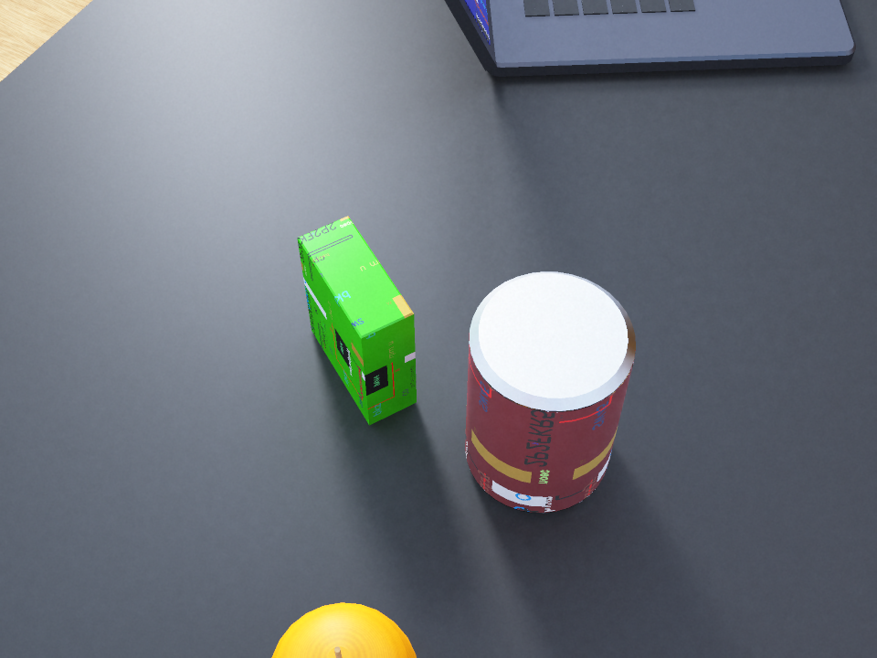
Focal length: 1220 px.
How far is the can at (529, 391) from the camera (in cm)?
54.8
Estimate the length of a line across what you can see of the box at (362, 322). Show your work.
True size ≈ 10.7 cm
Endpoints: (308, 233), (412, 404)
Size in the image = √((412 - 308)² + (404 - 233)²) = 200 px
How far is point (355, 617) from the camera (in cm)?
52.5
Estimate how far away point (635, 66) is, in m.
0.78
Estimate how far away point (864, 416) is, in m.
0.64
